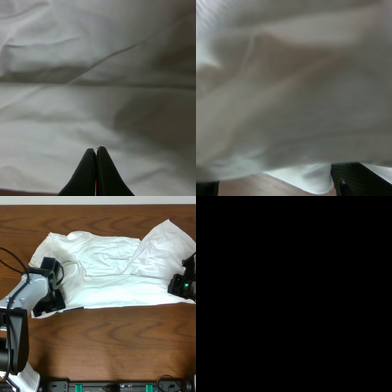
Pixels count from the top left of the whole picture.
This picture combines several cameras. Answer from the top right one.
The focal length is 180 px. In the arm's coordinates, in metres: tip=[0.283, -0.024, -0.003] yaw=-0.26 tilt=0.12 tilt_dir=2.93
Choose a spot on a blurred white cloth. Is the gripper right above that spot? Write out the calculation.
Blurred white cloth: at (291, 82)
Going straight down, the gripper lands at: (274, 156)
Error right in the picture ≈ 0.006 m
Error up in the picture ≈ 0.042 m
Picture right, in the arm's axes = (cos(yaw), sin(yaw)) = (cos(-0.26), sin(-0.26)) = (0.966, -0.257)
Picture up, in the arm's axes = (-sin(yaw), cos(yaw)) = (0.257, 0.966)
Move = error right × picture right + error up × picture up = 0.006 × (0.966, -0.257) + 0.042 × (0.257, 0.966) = (0.017, 0.039) m
Goal = tip + move = (0.283, -0.024) + (0.017, 0.039) = (0.300, 0.015) m
Distance to move = √(0.017² + 0.039²) = 0.043 m
Lined up (within 0.02 m)? 0.043 ≥ 0.02, so no
